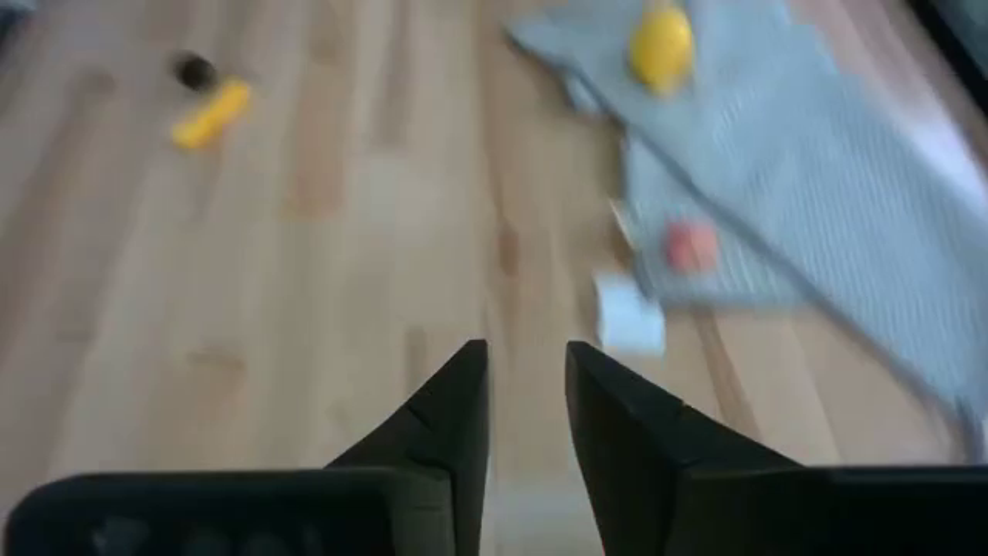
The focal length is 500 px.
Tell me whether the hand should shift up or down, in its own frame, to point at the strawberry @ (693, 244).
down
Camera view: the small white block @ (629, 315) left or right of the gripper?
right
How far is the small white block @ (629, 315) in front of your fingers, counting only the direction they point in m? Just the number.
0.165
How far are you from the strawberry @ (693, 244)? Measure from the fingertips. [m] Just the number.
0.213
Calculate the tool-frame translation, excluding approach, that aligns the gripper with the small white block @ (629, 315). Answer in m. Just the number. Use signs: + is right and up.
(0.069, -0.066)
